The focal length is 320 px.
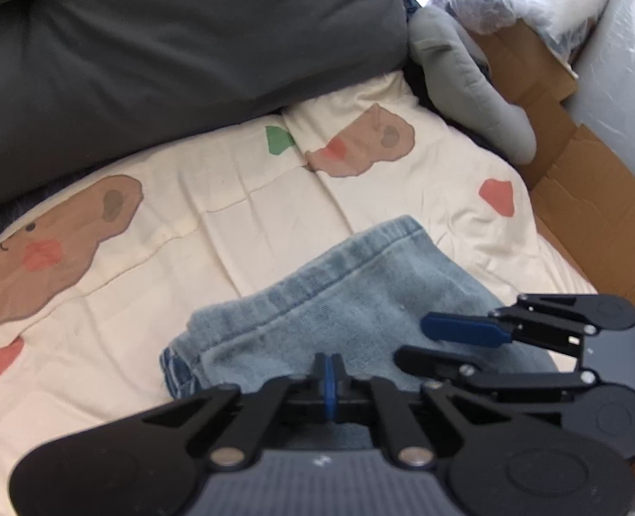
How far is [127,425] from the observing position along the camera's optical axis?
6.0 centimetres

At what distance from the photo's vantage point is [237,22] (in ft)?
0.817

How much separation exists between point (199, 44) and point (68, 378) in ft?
0.984

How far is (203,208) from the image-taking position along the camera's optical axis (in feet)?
0.835

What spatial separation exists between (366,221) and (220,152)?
16.4 cm

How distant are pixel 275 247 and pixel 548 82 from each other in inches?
23.62

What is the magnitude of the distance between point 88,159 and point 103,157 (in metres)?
0.016

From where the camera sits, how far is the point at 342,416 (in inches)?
3.56

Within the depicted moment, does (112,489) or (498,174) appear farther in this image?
(498,174)

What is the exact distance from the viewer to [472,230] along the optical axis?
0.328 meters

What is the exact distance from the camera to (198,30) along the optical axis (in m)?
0.232

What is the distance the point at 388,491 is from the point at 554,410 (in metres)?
0.095

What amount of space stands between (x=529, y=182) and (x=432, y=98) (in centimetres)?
31.6

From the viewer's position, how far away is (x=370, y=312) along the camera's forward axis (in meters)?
0.177

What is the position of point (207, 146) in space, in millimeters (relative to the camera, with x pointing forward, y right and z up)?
(306, -115, 118)

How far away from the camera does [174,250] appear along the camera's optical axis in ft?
0.735

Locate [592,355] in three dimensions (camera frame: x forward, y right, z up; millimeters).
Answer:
(107, 135, -44)

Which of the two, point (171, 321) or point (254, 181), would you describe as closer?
point (171, 321)

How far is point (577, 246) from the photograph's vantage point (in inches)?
19.22

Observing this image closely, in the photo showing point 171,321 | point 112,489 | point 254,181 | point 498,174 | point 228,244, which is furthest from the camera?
point 498,174

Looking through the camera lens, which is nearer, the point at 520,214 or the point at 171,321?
the point at 171,321

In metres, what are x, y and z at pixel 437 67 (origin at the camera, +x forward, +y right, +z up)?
(0.365, 0.165, 0.270)

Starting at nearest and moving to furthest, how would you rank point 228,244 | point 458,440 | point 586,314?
point 458,440 → point 586,314 → point 228,244
